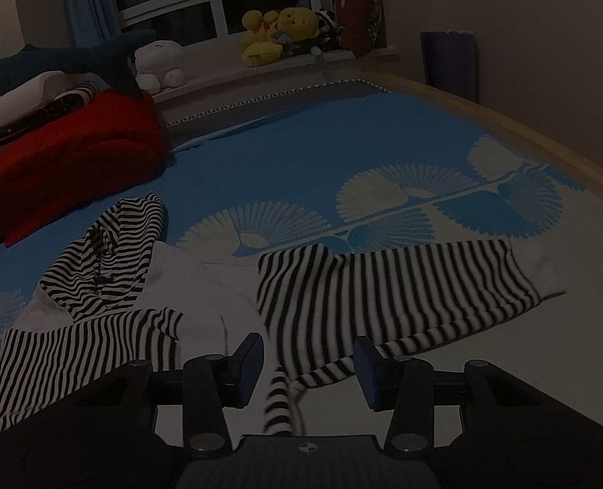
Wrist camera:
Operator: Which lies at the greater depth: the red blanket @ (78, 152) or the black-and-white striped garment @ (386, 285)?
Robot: The red blanket.
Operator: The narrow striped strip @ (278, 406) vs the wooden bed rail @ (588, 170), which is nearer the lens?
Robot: The narrow striped strip.
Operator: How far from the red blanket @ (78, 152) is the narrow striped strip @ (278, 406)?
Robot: 760 mm.
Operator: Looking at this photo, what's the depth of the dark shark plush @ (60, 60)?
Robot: 706 mm.
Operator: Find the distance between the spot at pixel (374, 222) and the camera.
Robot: 521 mm.
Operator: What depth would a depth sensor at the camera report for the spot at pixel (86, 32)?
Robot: 1254 mm.
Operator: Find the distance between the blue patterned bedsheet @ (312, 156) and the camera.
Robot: 748 mm.
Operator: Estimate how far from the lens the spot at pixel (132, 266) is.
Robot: 522 mm.
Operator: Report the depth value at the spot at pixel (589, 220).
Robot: 424 mm.
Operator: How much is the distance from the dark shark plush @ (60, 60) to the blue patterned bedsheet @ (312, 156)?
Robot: 805 mm.
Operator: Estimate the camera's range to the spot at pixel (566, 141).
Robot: 806 mm.
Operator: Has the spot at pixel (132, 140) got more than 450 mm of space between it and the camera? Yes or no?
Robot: Yes.
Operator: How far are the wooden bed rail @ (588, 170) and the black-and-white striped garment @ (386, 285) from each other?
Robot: 502 mm.
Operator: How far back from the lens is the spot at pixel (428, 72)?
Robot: 1126 mm.
